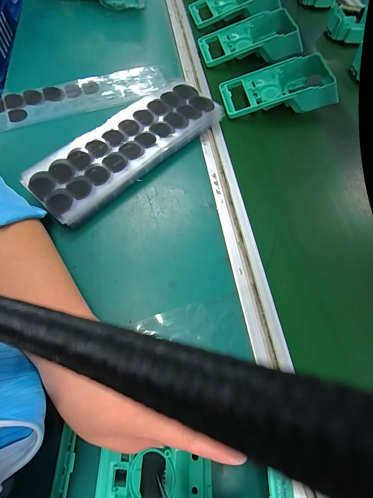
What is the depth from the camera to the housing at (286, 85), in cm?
41.4
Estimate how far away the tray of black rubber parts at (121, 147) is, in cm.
35.5
